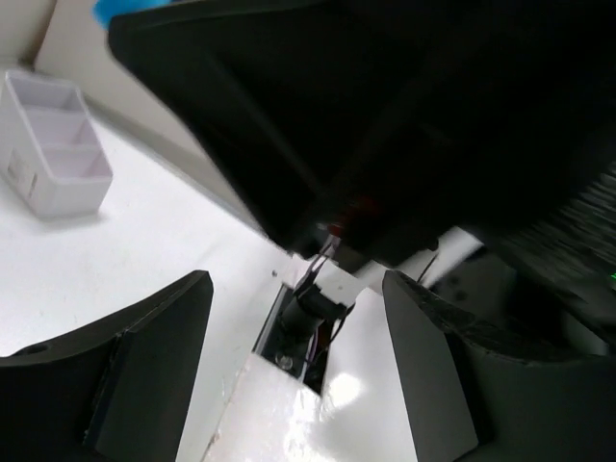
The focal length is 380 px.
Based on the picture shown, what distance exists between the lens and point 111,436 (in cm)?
7.6

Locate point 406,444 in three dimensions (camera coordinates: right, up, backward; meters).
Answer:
(0.154, -0.333, -0.600)

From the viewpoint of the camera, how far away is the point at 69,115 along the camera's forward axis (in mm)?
545

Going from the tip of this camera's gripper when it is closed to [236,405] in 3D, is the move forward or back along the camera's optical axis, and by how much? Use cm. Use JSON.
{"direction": "forward", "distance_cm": 32.9}

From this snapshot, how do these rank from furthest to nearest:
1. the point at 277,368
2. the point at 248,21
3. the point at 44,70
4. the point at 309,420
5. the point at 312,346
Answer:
the point at 44,70
the point at 312,346
the point at 277,368
the point at 309,420
the point at 248,21

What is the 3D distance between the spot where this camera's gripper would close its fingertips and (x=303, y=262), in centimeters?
71.0

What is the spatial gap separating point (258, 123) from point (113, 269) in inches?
20.18

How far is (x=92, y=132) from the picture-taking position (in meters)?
0.567

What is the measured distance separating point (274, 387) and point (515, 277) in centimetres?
46.9

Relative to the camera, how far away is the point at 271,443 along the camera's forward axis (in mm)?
466

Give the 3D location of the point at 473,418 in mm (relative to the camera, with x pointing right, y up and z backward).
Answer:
(30, -34, -69)

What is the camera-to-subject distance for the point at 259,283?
0.705 meters

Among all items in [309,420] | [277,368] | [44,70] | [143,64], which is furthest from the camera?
[44,70]

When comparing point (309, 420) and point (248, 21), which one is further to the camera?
point (309, 420)

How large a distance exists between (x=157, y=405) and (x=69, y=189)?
51.7cm

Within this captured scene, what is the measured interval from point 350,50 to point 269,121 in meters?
0.027

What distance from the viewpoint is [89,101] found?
0.851 metres

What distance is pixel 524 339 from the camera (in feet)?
0.260

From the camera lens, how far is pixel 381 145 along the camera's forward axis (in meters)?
0.078

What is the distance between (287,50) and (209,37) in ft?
0.071

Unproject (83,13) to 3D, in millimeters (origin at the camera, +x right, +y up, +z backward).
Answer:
(-489, 478, -801)

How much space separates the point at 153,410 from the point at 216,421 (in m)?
0.399

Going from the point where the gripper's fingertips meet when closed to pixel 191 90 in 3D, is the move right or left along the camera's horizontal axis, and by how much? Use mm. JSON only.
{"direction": "left", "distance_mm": 27}

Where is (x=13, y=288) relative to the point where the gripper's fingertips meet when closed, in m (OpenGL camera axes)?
(-0.333, -0.043, -0.276)

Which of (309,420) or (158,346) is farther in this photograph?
(309,420)

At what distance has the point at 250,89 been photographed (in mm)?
92

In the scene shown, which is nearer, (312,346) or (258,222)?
(258,222)
